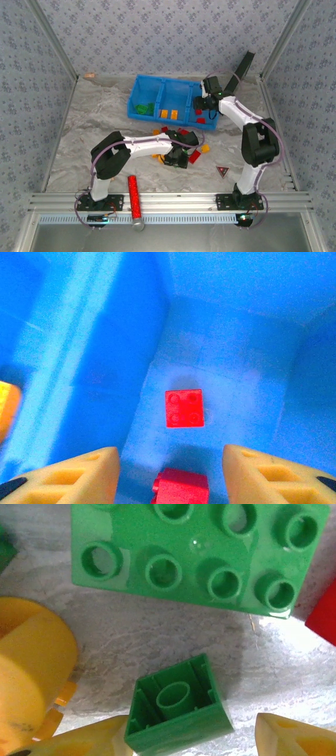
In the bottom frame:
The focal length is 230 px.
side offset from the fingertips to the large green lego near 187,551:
0.2 centimeters left
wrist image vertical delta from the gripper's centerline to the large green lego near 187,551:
6.7 centimeters up
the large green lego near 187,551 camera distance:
5.9 centimeters
